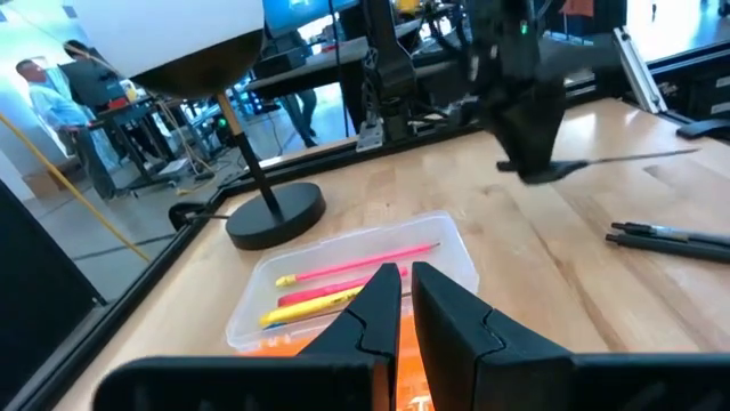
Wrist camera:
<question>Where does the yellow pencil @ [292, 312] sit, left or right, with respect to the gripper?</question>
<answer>Left.</answer>
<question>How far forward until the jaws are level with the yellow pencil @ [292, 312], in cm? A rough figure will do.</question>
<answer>~20 centimeters.</answer>
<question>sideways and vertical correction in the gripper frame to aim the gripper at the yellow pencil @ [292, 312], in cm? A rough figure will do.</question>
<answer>Left by 8 centimeters, down by 16 centimeters.</answer>
